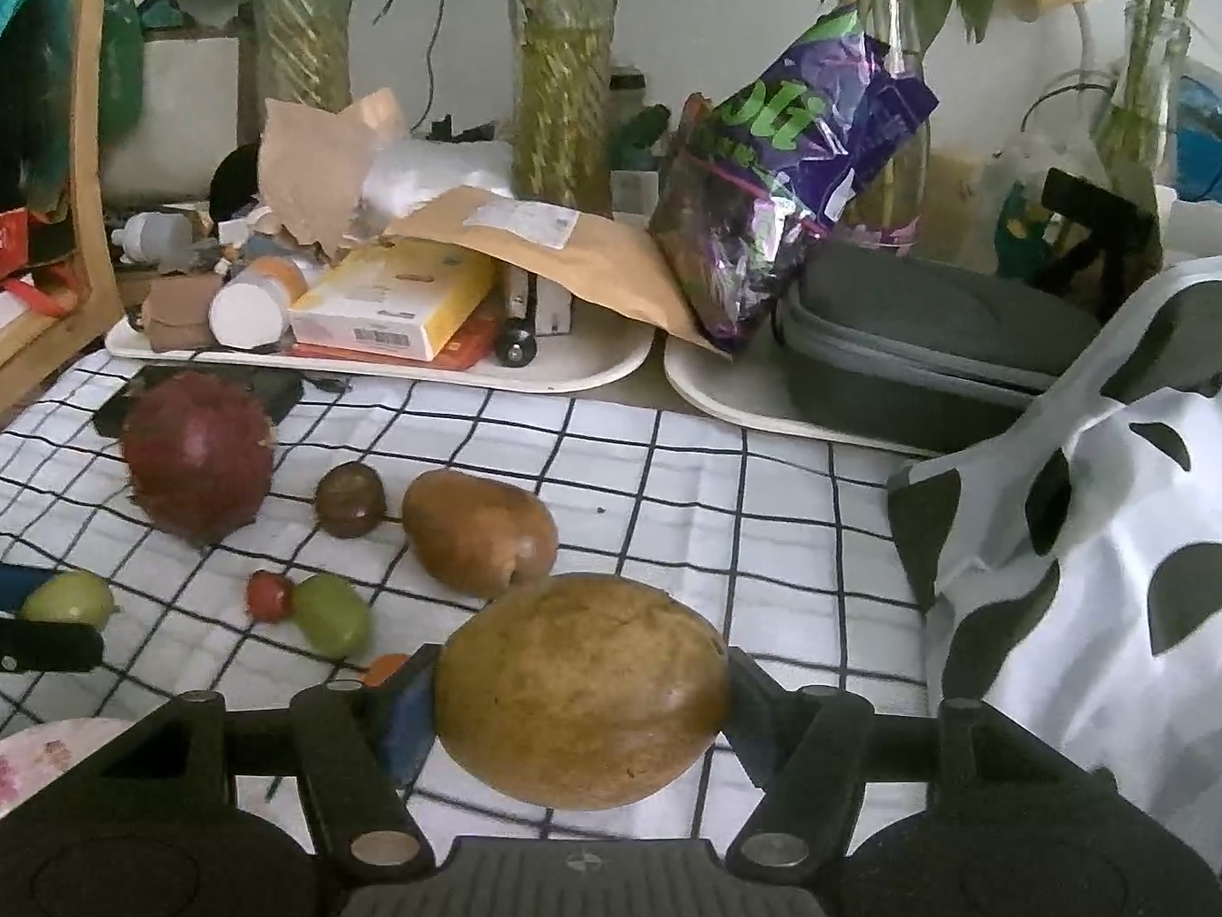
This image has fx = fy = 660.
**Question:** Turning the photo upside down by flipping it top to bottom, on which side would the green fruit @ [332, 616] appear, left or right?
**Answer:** left

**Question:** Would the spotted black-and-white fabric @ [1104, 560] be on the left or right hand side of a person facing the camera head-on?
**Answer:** left

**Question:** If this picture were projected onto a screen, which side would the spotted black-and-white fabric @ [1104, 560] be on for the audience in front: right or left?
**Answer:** right

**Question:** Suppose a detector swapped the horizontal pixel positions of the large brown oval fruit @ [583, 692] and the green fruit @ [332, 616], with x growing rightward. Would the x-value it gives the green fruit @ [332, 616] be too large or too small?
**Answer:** too large

